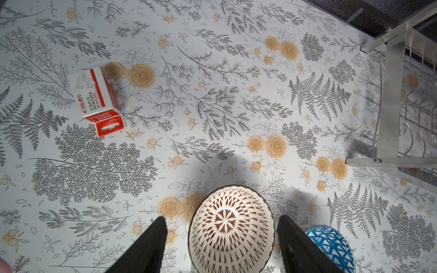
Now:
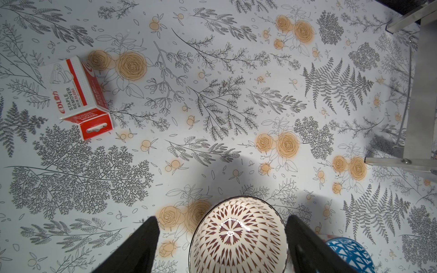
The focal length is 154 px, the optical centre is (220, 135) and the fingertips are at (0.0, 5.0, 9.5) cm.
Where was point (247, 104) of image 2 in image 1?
[241, 110]
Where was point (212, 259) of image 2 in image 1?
[208, 244]
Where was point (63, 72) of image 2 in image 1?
[87, 79]
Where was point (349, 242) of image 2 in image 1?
[329, 231]
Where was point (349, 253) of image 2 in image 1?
[331, 243]
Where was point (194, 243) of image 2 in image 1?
[192, 231]
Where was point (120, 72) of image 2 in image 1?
[132, 80]
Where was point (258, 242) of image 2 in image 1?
[250, 230]
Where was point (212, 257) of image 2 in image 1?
[208, 242]
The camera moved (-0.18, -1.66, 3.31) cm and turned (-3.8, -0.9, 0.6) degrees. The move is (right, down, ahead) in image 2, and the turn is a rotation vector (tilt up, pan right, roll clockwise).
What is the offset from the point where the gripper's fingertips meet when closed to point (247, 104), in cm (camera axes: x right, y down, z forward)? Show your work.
In image 1: (241, 110)
Lens distortion: small
With the camera's turn undone = (241, 110) rotated by (3.8, 0.9, -0.6) degrees = (243, 99)
Disparity in y = 99 - 104 = -5 px, too small to triangulate
Depth ≈ 24.6 cm
Right of the camera ≈ 4.3 cm
Down from the camera ≈ -4.7 cm
Offset = (right, down, depth) - fingertips = (4.3, -4.7, 24.6) - (0.0, 5.0, 9.5) = (4.3, -9.7, 15.1) cm
If I closed now, would that point be between the fingertips? no
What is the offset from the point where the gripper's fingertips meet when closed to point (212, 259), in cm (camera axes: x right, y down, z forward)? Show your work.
In image 1: (208, 244)
Lens distortion: small
With the camera's turn undone = (208, 244) rotated by (3.8, 0.9, -0.6) degrees = (212, 229)
Disparity in y = 229 - 259 = -30 px
Pixels from centre = 229 - 135 = 94 px
Depth = (focal length × move down - pixels from centre × move ahead) / disparity = (154 × (-1.66) - 94 × 3.31) / (-30) = (-255.64 - 311.14) / (-30) = -566.78 / (-30) = 18.9 cm
Right of the camera ≈ -1.0 cm
Down from the camera ≈ 14.3 cm
Offset = (right, down, depth) - fingertips = (-1.0, 14.3, 18.9) - (0.0, 5.0, 9.5) = (-1.0, 9.3, 9.4) cm
If I closed now, would that point be between the fingertips? no
